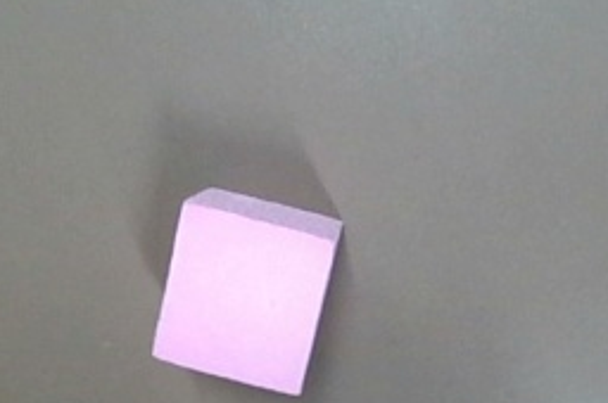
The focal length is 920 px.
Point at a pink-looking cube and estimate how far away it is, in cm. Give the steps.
Pixel: (252, 261)
Edge pixels: (169, 271), (319, 307)
Size in the image = sqrt((319 - 169)^2 + (307 - 271)^2) = 154 px
True size: about 5.9 cm
Depth = focal length * true size / size in the image = 920 * 5.9 / 154 = 35.2 cm
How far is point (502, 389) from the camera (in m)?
0.41
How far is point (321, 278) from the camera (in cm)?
34.8
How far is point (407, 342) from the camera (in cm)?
41.3
